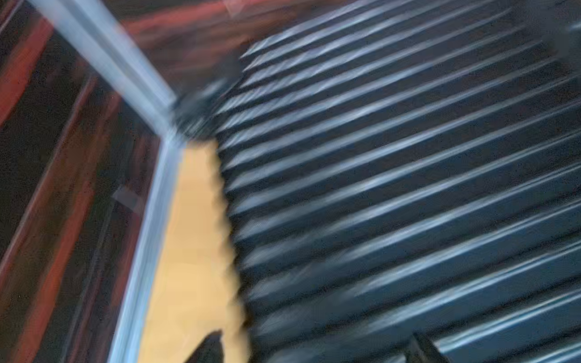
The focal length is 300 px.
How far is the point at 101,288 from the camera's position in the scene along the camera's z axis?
1.493ft

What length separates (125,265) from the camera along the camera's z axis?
0.496 meters

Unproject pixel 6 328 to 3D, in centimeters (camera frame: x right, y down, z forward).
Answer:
(-31.4, 15.2, 34.8)

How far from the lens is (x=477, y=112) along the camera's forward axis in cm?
21.7

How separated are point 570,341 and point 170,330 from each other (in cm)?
42.3

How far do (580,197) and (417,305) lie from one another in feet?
0.384

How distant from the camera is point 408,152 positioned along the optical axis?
0.723 ft

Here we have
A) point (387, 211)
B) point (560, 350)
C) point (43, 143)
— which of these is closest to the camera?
point (560, 350)

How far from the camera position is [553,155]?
7.44 inches

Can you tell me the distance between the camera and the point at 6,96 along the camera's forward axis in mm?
374

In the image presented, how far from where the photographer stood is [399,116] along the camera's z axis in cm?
23.6

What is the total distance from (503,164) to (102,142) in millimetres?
534

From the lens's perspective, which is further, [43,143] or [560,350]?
[43,143]

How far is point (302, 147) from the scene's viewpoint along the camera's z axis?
0.250 m

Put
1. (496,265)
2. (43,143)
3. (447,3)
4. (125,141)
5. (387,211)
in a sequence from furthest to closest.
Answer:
1. (125,141)
2. (43,143)
3. (447,3)
4. (387,211)
5. (496,265)

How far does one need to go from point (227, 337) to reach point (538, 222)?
14.06 inches

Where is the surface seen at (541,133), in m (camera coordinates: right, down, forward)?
(0.171, -0.031, 0.197)

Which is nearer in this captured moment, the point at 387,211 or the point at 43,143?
the point at 387,211

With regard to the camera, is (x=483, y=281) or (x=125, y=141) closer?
(x=483, y=281)

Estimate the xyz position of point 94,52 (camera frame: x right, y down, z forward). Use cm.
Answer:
(-31.6, -19.5, 49.1)

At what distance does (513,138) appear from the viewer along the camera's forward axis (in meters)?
0.201

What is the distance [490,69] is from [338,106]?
0.122 meters

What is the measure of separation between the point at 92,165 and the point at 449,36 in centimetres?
50.2
